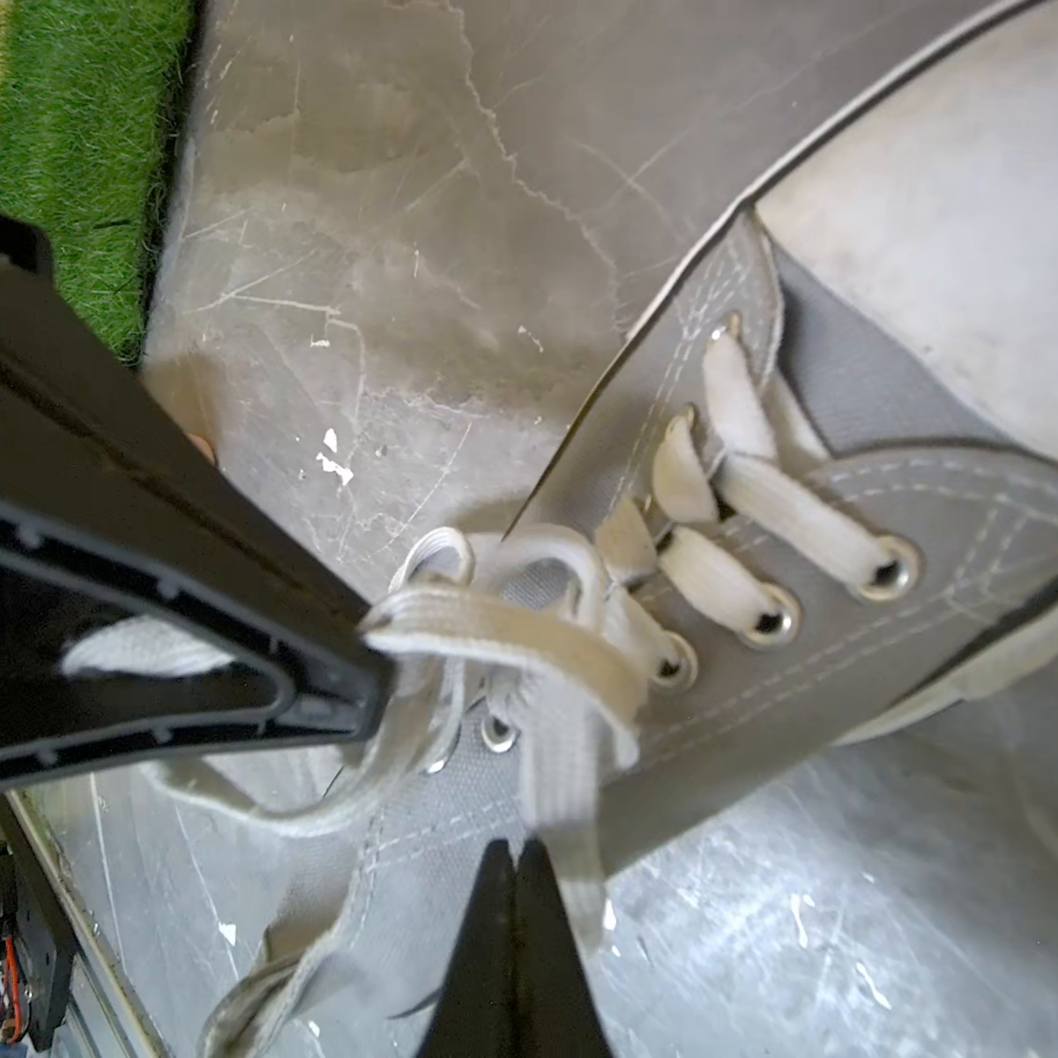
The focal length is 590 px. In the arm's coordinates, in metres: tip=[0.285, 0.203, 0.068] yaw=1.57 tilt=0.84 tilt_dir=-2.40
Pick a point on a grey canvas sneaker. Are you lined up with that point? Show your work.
Grey canvas sneaker: pixel (976, 368)
Going straight down, the gripper lands at: (665, 781)
Offset right in the image ≈ 0.064 m
Offset up in the image ≈ 0.068 m
Image right, in the arm's axes = (cos(yaw), sin(yaw)) = (cos(1.57), sin(1.57)) = (0.001, 1.000)
Image up, in the arm's axes = (-sin(yaw), cos(yaw)) = (-1.000, 0.001)
Move = offset right · image right + offset up · image up = 0.064 · (0.001, 1.000) + 0.068 · (-1.000, 0.001) = (-0.068, 0.064) m
Goal = tip + move = (0.285, 0.203) + (-0.068, 0.064) = (0.217, 0.267) m
Length of the move = √((-0.068)² + 0.064²) = 0.093 m
Lined up (within 0.02 m)? 0.093 ≥ 0.02, so no
